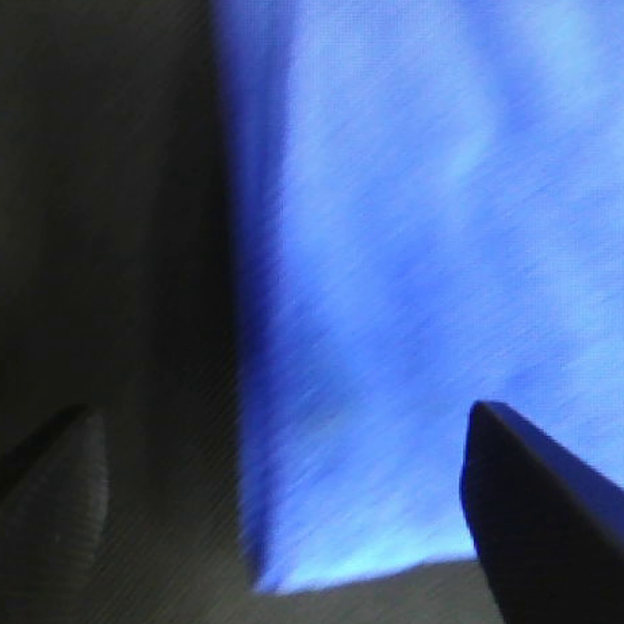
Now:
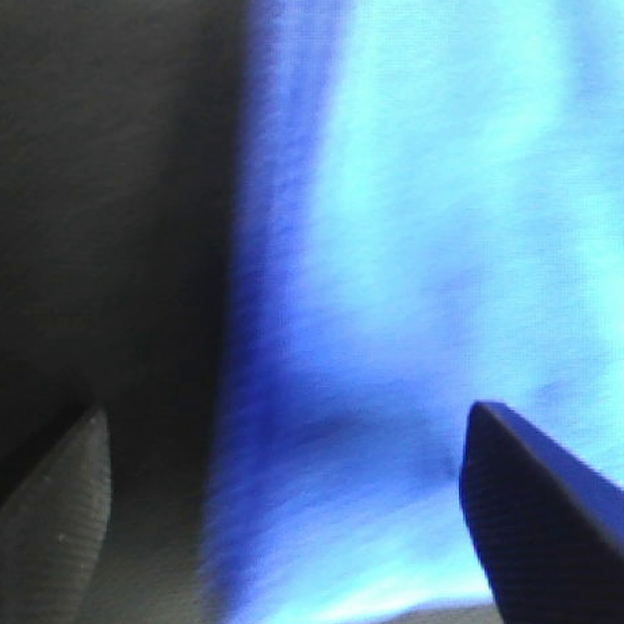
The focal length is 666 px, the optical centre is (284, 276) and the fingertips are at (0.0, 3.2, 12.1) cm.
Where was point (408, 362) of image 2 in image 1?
[392, 353]
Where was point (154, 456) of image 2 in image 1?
[190, 441]
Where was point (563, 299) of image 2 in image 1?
[525, 299]
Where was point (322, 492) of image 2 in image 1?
[329, 466]
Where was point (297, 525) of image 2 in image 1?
[311, 495]
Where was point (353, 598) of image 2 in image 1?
[365, 555]
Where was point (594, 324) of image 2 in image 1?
[556, 319]
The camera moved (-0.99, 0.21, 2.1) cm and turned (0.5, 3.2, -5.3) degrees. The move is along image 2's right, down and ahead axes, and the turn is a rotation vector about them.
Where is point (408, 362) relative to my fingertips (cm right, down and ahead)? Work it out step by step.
In image 1: (392, 353)
Lens distortion: small
With the camera's turn undone = (392, 353) rotated by (-0.5, -3.2, 5.3) degrees = (347, 366)
Disparity in x = 347 − 408 = -61 px
Pixels from centre = 347 − 284 = 63 px
Depth = (focal length × move right − pixels from centre × move ahead) ÷ disparity = (666 × (-0.99) − 63 × 2.1) ÷ (-61) = (-659.34 − 132.3) ÷ (-61) = -791.64 ÷ (-61) = 13.0 cm
Right of the camera = (x − centre x) × depth ÷ focal length = (408 − 284) × 13.0 ÷ 666 = 2.4 cm
Down from the camera = (y − centre y) × depth ÷ focal length = (362 − 276) × 13.0 ÷ 666 = 1.7 cm
From the fingertips = (right, down, depth) − fingertips = (2.4, 1.7, 13.0) − (0.0, 3.2, 12.1) = (2.4, -1.5, 0.9) cm
Between the fingers? maybe
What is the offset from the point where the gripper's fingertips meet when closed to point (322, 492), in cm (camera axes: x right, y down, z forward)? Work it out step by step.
In image 1: (329, 466)
Lens distortion: small
With the camera's turn undone = (329, 466) rotated by (-0.5, -3.2, 5.3) degrees = (274, 474)
Disparity in x = 274 − 322 = -48 px
Pixels from centre = 274 − 284 = -10 px
Depth = (focal length × move right − pixels from centre × move ahead) ÷ disparity = (666 × (-0.99) − (-10) × 2.1) ÷ (-48) = (-659.34 − (-21)) ÷ (-48) = -638.34 ÷ (-48) = 13.3 cm
Right of the camera = (x − centre x) × depth ÷ focal length = (322 − 284) × 13.3 ÷ 666 = 0.8 cm
Down from the camera = (y − centre y) × depth ÷ focal length = (492 − 276) × 13.3 ÷ 666 = 4.3 cm
From the fingertips = (right, down, depth) − fingertips = (0.8, 4.3, 13.3) − (0.0, 3.2, 12.1) = (0.8, 1.1, 1.2) cm
Between the fingers? maybe
